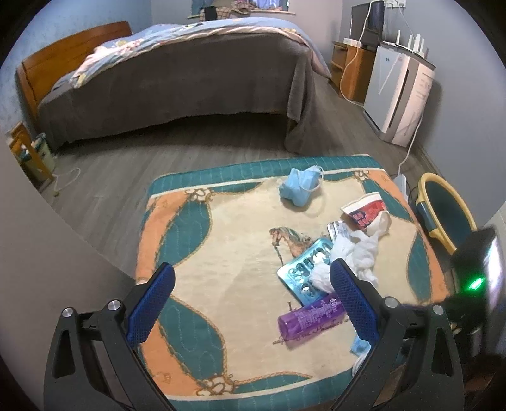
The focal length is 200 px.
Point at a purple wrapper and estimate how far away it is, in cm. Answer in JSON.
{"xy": [306, 318], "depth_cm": 18.8}
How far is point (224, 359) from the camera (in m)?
0.181
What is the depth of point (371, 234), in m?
0.263
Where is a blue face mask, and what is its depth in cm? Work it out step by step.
Location: (299, 184)
Edge pixels: (289, 174), (313, 191)
Apparent span = √((313 − 289)² + (191 − 174)²) = 29 px
Real span ≈ 5.0 cm
Depth = focal length × real span / apparent span = 200 × 5.0 / 29 = 34.5 cm
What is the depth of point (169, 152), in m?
0.801
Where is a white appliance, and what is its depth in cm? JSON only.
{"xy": [391, 106], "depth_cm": 76.8}
